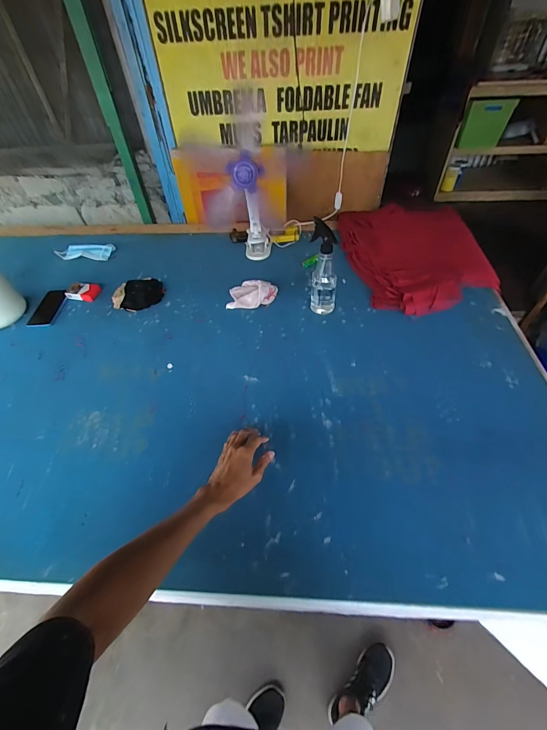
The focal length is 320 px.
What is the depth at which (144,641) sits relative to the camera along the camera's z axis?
1139 millimetres

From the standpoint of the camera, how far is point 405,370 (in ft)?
2.55

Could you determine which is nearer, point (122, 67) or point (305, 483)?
point (305, 483)

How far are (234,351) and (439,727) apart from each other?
4.480 feet

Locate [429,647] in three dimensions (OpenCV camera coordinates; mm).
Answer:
(548, 993, 1113)

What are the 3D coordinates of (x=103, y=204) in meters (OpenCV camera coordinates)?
(-0.751, -0.709, 1.432)

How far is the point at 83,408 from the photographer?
768 millimetres

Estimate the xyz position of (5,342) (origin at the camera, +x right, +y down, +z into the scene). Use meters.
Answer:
(-0.764, -0.061, 0.910)

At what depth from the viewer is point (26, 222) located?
1.50 metres

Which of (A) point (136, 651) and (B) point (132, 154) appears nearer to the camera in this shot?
(A) point (136, 651)

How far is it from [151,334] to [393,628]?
4.255 ft

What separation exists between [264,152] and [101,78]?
0.57 metres

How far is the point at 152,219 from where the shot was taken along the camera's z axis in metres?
1.44

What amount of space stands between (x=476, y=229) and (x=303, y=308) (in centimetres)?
212.0

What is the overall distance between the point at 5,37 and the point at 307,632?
2.33 m

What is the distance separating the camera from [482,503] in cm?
58.3

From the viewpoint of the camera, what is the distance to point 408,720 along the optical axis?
1017 mm

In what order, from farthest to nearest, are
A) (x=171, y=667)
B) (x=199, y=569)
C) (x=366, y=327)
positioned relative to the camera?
(x=171, y=667) → (x=366, y=327) → (x=199, y=569)

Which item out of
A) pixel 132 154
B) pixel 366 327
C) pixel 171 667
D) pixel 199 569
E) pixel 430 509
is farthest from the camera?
pixel 132 154

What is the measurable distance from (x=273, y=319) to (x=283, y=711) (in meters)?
1.25

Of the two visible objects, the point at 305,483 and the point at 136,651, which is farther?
the point at 136,651

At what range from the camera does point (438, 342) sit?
82.1 cm

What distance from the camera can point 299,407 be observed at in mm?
733
